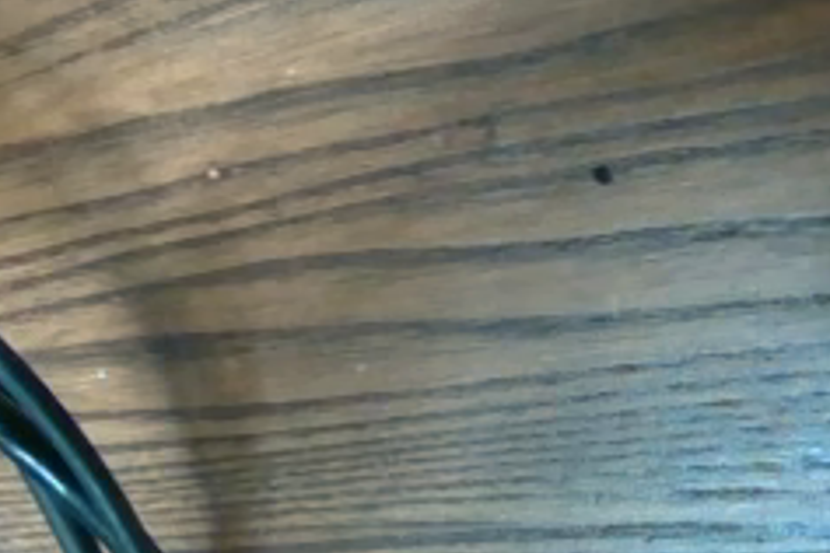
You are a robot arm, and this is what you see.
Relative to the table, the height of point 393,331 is 0 millimeters.
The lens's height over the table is 123 millimeters.
